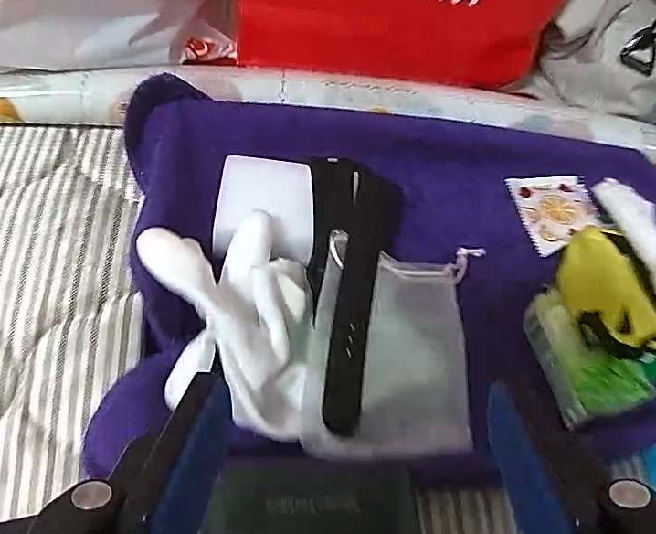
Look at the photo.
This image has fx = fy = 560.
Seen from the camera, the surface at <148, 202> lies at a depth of 27.1 cm.
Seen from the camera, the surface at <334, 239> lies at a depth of 27.0 cm.
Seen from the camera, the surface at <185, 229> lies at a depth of 27.2 cm.
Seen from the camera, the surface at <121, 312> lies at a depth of 27.3 cm.
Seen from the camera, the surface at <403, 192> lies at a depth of 33.7 cm.
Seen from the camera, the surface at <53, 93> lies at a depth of 30.5 cm.
